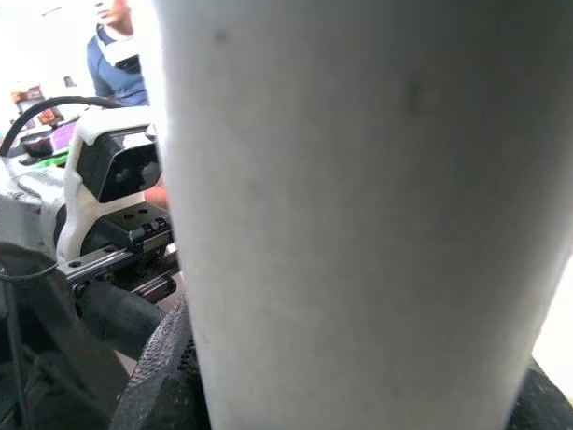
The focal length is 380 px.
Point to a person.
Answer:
(113, 57)

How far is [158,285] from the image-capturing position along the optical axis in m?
0.208

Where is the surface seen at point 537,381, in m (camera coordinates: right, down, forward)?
(0.044, 0.029, 0.067)

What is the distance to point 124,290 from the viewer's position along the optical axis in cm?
18.8

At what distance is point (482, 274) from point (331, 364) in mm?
24

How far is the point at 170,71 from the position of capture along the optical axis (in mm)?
48

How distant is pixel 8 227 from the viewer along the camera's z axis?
0.250 m

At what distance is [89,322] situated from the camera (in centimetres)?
18.4

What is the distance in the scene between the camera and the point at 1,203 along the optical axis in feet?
0.819

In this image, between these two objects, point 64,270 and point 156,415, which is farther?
point 64,270

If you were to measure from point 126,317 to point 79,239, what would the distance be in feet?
0.191

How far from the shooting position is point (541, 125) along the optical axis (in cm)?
4.3

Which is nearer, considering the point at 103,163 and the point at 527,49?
the point at 527,49

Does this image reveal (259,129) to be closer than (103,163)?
Yes

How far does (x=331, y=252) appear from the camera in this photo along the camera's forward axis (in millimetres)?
48

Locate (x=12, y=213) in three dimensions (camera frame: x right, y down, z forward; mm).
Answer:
(-181, -1, 247)

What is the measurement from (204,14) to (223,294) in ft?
0.123
